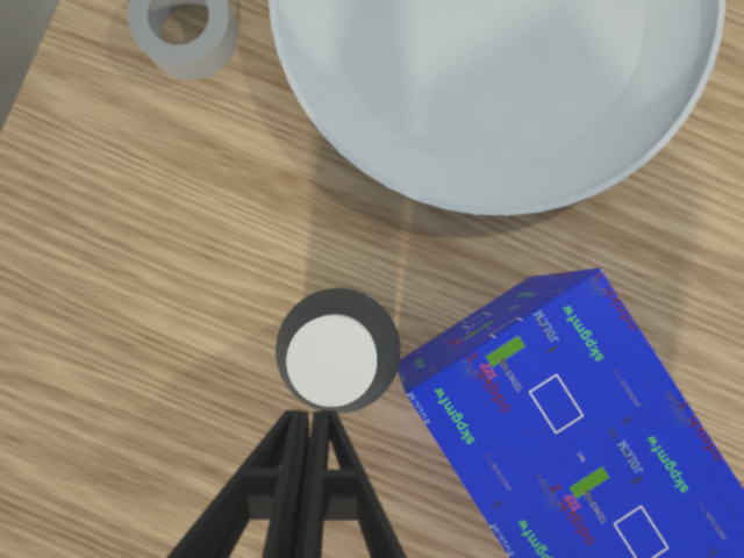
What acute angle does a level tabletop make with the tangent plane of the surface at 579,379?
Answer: 0 degrees
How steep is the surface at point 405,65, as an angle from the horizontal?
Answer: 0 degrees
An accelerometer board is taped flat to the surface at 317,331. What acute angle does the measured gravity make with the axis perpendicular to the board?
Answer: 0 degrees
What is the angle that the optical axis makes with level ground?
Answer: 88 degrees
